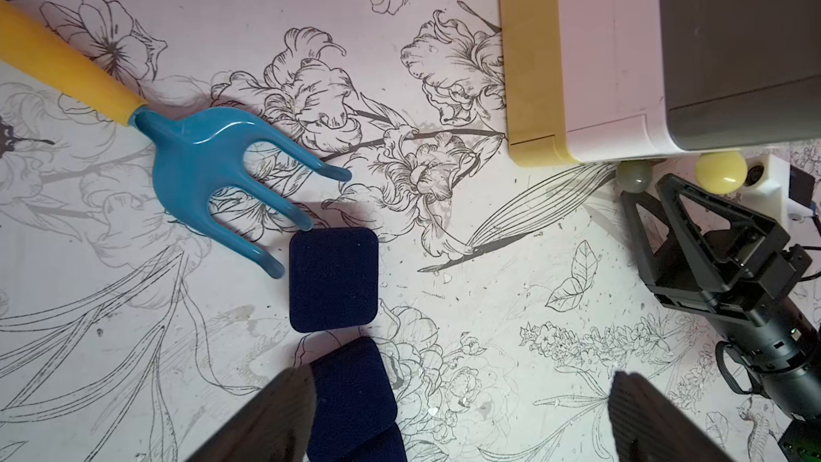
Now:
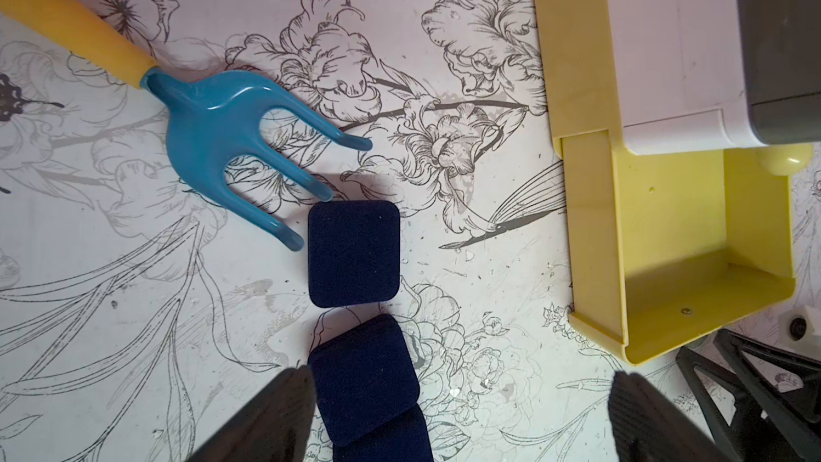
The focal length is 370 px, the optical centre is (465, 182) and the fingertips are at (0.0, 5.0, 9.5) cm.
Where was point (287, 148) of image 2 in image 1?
[269, 179]
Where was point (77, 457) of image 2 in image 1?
out of view
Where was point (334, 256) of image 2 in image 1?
[315, 282]
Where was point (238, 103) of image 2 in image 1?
[222, 138]
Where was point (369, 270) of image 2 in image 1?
[349, 294]
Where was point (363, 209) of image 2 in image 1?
[344, 235]
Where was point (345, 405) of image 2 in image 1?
[325, 425]
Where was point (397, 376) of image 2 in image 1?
[377, 396]
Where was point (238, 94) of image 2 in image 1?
[223, 129]
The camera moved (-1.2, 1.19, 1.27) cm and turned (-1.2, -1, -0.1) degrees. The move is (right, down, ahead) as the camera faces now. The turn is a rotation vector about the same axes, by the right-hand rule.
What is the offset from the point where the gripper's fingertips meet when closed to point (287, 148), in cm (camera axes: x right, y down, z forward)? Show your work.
Match in image 1: (269, 179)
Lens distortion: small, but non-square pixels can throw off triangulation
Depth by eye ~ 22.9 cm
Right of the camera ~ -11.0 cm
Down from the camera ~ -1.9 cm
From the fingertips = (right, down, depth) - fingertips = (-11.0, -1.9, 22.9) - (0.0, 5.0, 9.5) = (-11.0, -6.9, 13.4) cm
Between the fingers? no
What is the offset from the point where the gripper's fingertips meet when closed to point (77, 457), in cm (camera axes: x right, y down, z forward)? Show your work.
Match in image 1: out of view, so can't triangulate
Depth by eye ~ 19.3 cm
Right of the camera ~ -20.3 cm
Down from the camera ~ 13.6 cm
From the fingertips = (right, down, depth) - fingertips = (-20.3, 13.6, 19.3) - (0.0, 5.0, 9.5) = (-20.3, 8.6, 9.8) cm
Between the fingers? no
